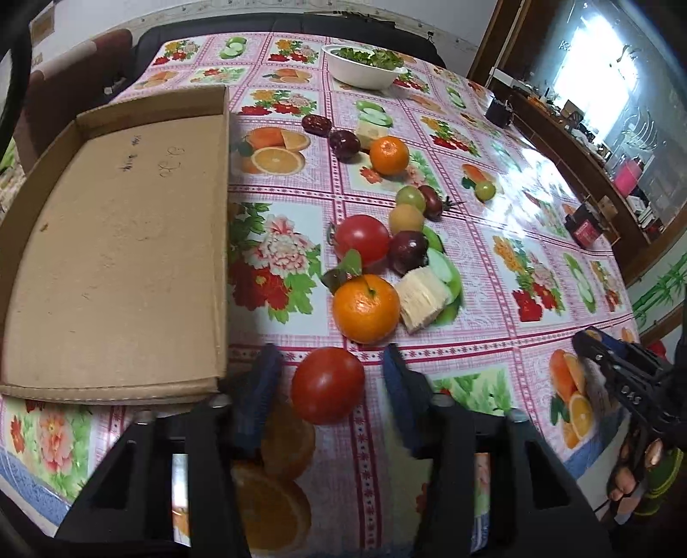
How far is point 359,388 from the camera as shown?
0.102 metres

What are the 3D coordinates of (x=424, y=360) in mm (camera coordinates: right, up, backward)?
(53, -45, -139)

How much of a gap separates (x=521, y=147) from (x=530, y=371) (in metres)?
0.506

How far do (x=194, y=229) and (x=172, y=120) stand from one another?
18.9cm

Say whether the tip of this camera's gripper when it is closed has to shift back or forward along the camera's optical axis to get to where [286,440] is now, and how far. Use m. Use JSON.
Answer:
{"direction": "back", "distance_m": 0.028}

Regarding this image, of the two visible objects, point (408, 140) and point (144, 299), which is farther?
point (408, 140)

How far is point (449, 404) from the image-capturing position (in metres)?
0.073

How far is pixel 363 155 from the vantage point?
0.239 meters

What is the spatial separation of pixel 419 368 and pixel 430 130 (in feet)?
1.091

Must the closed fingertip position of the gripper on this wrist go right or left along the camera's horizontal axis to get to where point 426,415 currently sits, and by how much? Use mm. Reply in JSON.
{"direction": "right", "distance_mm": 31}

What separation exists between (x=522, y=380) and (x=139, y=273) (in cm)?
25.9

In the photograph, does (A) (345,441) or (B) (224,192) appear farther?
(B) (224,192)

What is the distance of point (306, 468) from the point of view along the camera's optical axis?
95 mm

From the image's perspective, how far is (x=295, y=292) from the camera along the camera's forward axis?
148mm

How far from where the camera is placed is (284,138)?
23.1 centimetres

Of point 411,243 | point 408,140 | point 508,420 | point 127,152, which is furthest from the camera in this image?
point 408,140

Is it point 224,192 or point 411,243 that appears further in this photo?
point 411,243

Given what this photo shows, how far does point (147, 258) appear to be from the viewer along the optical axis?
13.4cm

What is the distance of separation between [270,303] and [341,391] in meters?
0.066

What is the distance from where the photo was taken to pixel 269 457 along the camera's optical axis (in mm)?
96

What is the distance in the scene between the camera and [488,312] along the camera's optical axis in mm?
166

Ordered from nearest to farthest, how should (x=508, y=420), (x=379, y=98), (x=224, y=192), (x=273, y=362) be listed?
1. (x=508, y=420)
2. (x=273, y=362)
3. (x=224, y=192)
4. (x=379, y=98)

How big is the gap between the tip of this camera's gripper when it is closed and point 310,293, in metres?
0.036

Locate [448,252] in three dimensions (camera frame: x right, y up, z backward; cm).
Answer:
(9.1, 2.3, -19.0)

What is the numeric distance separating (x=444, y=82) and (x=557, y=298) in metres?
0.568

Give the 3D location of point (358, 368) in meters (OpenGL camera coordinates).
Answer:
(0.011, -0.036, -0.105)

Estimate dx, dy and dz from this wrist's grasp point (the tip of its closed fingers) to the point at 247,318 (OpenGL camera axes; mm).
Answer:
(-44, 15, -4)
